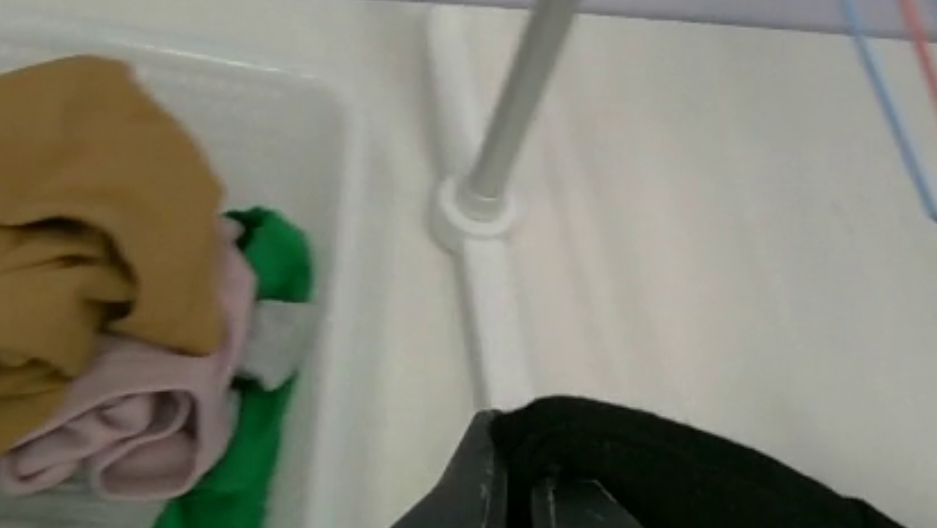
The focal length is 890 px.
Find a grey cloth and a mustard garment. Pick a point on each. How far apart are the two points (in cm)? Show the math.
Grey cloth: pixel (280, 326), depth ≈ 44.2 cm
Mustard garment: pixel (44, 217), depth ≈ 36.5 cm
Difference in the image plane ≈ 8.9 cm
Depth difference = 44.2 - 36.5 = 7.7 cm
Straight-line distance = √(difference in the image plane² + depth difference²) = √(8.9² + 7.7²) = 11.8 cm
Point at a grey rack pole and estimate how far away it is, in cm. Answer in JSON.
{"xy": [533, 53], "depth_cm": 47.4}
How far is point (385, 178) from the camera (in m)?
0.621
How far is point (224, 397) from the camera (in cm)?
41.9
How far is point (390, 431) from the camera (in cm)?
53.1
